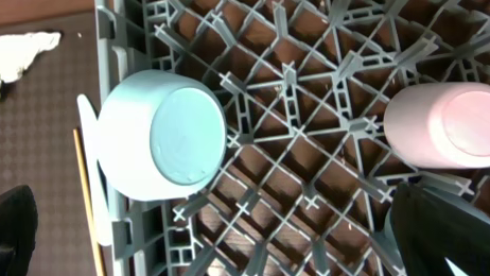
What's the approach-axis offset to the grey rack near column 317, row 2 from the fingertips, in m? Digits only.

0.296

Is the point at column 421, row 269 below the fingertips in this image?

yes

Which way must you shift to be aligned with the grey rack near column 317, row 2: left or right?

right

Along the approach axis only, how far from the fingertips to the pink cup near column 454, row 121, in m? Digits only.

0.130

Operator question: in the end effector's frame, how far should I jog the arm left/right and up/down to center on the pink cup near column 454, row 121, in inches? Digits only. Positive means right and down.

(6.3, 1.8)

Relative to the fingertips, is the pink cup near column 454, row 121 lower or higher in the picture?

higher

